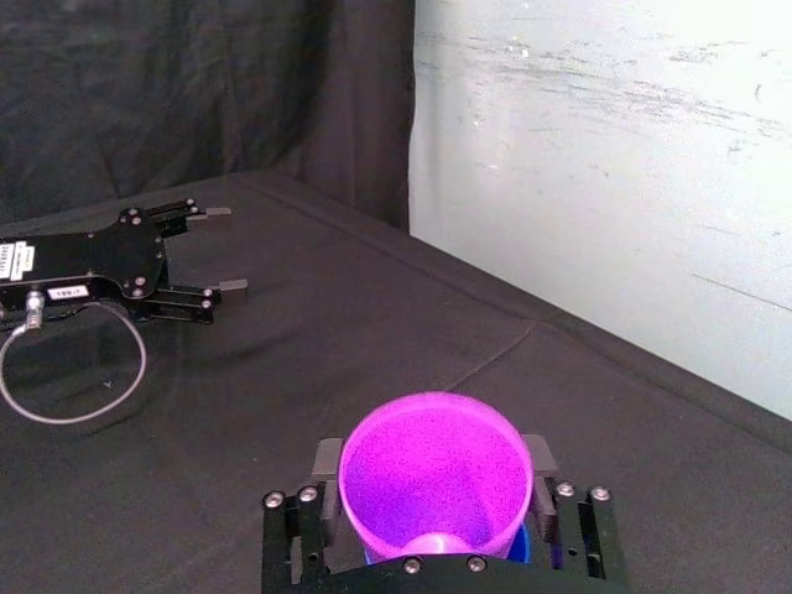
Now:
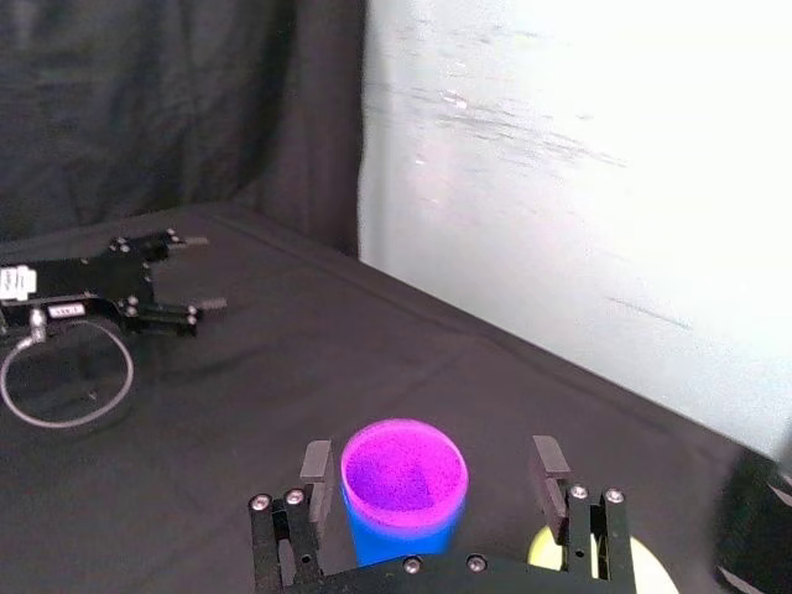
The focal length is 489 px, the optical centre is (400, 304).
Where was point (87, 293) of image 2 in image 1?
[90, 272]
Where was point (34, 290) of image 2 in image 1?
[30, 268]
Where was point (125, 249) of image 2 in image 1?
[136, 221]
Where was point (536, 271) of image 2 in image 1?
[609, 245]
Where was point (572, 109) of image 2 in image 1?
[662, 49]
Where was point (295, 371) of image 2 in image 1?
[330, 361]
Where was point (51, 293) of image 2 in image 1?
[49, 273]
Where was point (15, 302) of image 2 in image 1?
[8, 282]
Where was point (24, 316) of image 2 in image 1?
[21, 298]
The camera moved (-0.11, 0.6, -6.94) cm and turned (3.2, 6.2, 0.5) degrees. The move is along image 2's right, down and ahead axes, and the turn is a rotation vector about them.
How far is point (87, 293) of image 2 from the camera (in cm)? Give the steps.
In image 1: (90, 272)
Lens distortion: small
With the camera's turn undone = (90, 272) rotated by (-3.2, -6.2, -0.5) degrees = (11, 301)
Shift in x = 11 - 87 = -76 px
Pixels from centre = 11 - 400 = -389 px
Depth = (focal length · move right - pixels from centre · move ahead) / shift = (489 · (-0.11) - (-389) · (-6.94)) / (-76) = (-53.79 - 2699.66) / (-76) = -2753.45 / (-76) = 36.2 cm
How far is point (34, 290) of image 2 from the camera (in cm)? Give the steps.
In image 1: (30, 268)
Lens distortion: small
With the camera's turn undone = (30, 268) rotated by (-3.2, -6.2, -0.5) degrees = (-60, 297)
Shift in x = -60 - 34 = -94 px
Pixels from centre = -60 - 400 = -460 px
Depth = (focal length · move right - pixels from centre · move ahead) / shift = (489 · (-0.11) - (-460) · (-6.94)) / (-94) = (-53.79 - 3192.4) / (-94) = -3246.19 / (-94) = 34.5 cm
